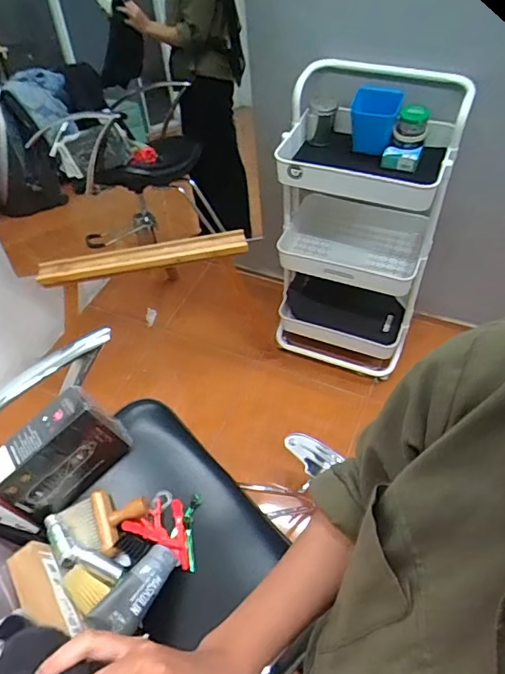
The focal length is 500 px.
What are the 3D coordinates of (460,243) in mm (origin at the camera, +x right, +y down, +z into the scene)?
(711, -319, 1726)

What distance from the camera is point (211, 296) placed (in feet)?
6.732

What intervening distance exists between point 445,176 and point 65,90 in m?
1.756

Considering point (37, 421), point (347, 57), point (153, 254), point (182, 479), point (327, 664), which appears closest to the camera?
point (327, 664)

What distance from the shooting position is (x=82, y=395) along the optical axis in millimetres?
882

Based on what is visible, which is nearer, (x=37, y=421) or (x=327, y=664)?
(x=327, y=664)

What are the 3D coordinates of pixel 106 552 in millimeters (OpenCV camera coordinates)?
(-245, 361, 833)

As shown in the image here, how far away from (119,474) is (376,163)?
3.239 ft

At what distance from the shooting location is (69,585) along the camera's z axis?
2.583 ft

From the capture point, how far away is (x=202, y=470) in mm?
979

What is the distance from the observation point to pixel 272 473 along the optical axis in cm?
156.8

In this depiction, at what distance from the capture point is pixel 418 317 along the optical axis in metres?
2.014

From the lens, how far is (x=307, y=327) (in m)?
1.767

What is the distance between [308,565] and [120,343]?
159.9 centimetres

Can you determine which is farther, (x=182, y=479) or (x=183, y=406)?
(x=183, y=406)

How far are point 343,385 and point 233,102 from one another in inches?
55.97

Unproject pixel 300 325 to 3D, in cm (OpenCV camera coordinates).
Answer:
(17.1, -4.3, 179.7)

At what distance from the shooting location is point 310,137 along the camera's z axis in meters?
1.419

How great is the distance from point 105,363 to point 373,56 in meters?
1.342

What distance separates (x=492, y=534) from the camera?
0.259 m

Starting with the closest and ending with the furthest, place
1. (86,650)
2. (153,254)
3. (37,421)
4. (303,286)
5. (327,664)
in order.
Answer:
(86,650) → (327,664) → (37,421) → (153,254) → (303,286)

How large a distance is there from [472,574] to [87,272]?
1.358m

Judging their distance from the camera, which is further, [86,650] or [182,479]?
[182,479]
